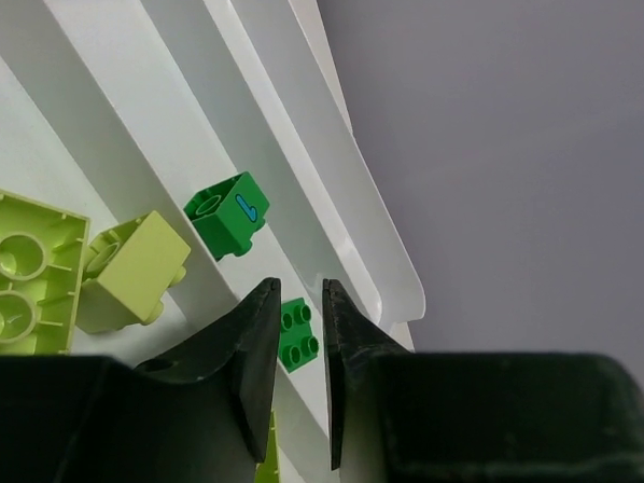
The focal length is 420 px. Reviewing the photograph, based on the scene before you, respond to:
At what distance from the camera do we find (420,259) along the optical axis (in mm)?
429

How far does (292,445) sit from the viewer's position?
0.202 meters

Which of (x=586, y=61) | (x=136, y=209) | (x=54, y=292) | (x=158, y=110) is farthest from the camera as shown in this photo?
(x=586, y=61)

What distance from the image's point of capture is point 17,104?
137mm

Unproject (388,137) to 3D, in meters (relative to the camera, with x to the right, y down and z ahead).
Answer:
(0.068, -0.107, 0.434)

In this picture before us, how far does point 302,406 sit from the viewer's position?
18.1cm

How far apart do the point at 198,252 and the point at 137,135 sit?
0.206 feet

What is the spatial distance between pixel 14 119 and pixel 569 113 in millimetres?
389

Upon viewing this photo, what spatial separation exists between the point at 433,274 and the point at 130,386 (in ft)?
1.341

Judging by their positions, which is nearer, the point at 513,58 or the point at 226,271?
the point at 226,271

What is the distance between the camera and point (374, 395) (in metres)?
0.033

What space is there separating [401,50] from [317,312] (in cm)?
29.5

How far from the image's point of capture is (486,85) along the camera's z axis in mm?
387

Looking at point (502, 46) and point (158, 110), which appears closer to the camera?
point (158, 110)

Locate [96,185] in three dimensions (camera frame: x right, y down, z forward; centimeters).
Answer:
(-8.3, -2.0, 15.3)

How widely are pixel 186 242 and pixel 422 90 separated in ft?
1.099

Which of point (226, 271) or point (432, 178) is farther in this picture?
point (432, 178)

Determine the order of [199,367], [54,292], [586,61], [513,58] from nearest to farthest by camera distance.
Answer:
[199,367], [54,292], [586,61], [513,58]

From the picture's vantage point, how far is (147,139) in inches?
7.06

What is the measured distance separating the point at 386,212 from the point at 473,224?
14.3 centimetres

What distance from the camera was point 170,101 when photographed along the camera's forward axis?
0.645ft

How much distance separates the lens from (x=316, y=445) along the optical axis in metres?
0.195

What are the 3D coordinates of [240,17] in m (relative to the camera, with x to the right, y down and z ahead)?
(-0.051, -0.140, 0.263)
